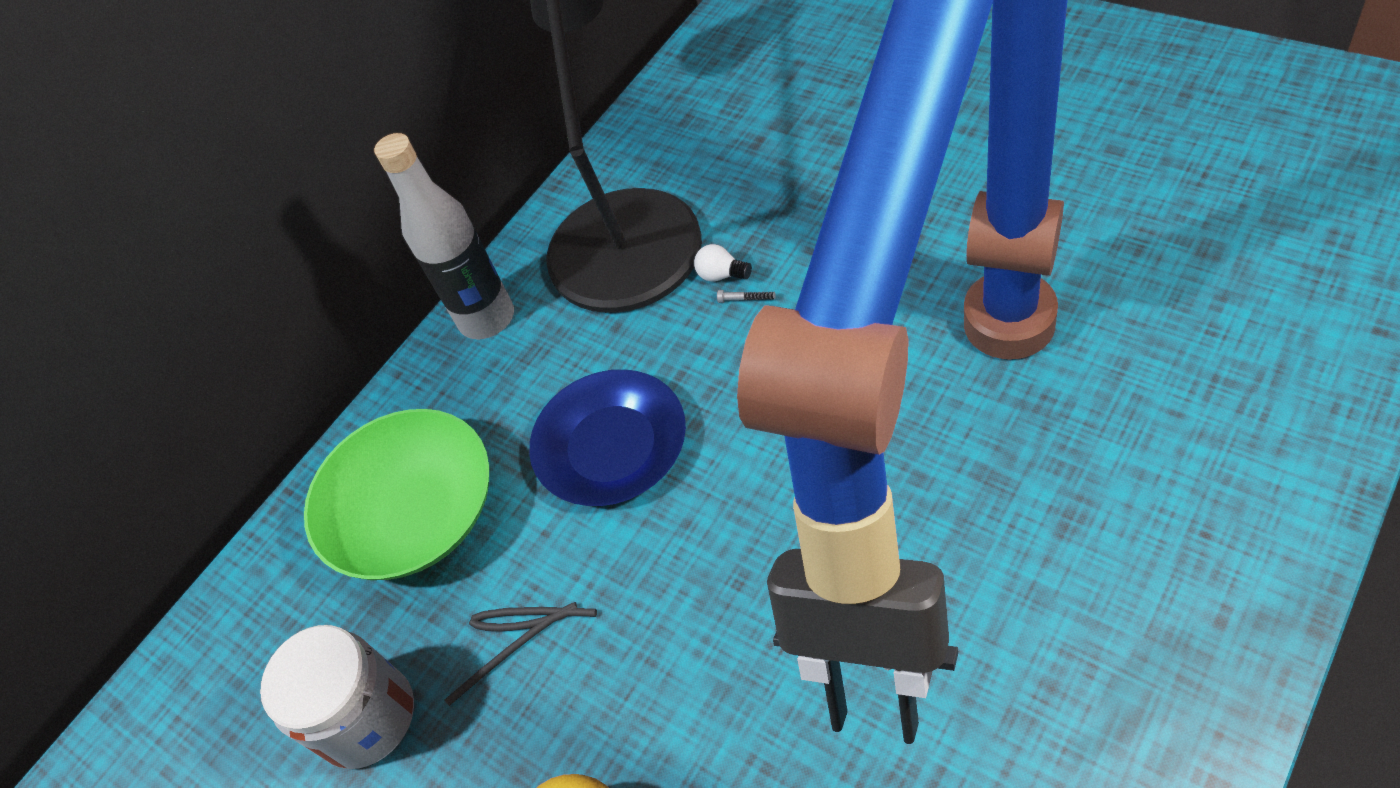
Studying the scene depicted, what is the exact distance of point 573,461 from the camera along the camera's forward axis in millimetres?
996

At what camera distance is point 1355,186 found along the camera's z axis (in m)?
1.011

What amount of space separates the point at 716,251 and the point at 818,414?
0.586 metres

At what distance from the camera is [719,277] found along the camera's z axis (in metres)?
1.072

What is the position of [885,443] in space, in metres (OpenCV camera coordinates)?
(0.087, 0.023, 0.521)

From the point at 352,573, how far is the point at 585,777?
11.07 inches

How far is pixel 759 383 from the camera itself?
0.505 m

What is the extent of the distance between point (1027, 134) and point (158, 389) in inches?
32.35

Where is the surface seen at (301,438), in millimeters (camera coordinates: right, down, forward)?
(-447, 50, 1250)

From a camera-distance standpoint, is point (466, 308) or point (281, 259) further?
point (281, 259)

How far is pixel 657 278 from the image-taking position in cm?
108.2

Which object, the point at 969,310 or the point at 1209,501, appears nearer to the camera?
the point at 1209,501

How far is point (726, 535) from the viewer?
3.052 ft

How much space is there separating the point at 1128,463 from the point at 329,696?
0.642m

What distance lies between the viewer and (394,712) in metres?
0.857

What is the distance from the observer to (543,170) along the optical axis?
143.7cm

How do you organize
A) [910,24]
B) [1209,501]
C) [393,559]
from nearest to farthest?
[910,24] → [1209,501] → [393,559]
